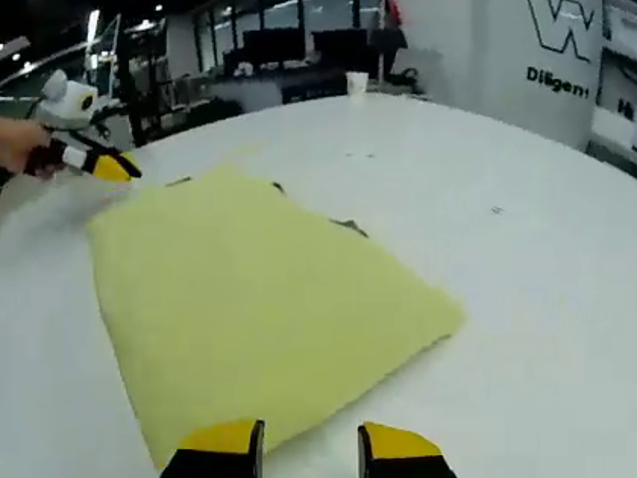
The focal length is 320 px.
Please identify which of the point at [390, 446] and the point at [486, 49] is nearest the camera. The point at [390, 446].
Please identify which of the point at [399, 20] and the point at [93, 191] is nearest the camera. The point at [93, 191].
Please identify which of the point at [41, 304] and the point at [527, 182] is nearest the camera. The point at [41, 304].
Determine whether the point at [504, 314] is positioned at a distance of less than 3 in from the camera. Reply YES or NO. NO.
